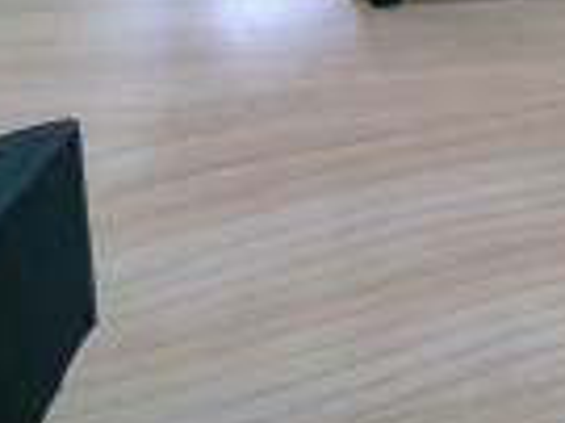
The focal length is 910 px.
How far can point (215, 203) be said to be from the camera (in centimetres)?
20.0

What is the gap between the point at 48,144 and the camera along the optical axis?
0.093m

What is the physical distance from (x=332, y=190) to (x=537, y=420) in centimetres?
6.9

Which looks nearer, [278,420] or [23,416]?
[23,416]

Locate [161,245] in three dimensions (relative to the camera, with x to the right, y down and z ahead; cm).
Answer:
(-2.4, 0.6, 18.9)

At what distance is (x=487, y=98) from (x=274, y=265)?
0.286ft

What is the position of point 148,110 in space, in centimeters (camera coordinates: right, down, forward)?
(-3.2, -2.5, 22.3)

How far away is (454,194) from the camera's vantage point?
208 mm

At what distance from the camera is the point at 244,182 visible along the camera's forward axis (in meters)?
0.206

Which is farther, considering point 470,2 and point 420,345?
point 470,2

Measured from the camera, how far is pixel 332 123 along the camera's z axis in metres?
0.225

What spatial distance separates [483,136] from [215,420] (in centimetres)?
10.6

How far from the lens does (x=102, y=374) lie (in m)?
0.164

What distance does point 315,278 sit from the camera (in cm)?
18.5

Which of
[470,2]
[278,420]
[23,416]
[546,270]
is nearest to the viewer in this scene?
[23,416]

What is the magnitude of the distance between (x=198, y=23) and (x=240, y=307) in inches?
4.27

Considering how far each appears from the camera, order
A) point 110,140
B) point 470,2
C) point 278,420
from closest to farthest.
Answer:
point 278,420 → point 110,140 → point 470,2

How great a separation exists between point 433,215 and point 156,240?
0.060m

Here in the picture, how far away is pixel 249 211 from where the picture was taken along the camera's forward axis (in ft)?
0.652

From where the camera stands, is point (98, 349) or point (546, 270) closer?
point (98, 349)

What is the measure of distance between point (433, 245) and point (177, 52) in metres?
0.093

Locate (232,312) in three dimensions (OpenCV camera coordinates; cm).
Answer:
(-0.9, 1.9, 17.7)

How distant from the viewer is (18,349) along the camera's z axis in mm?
85
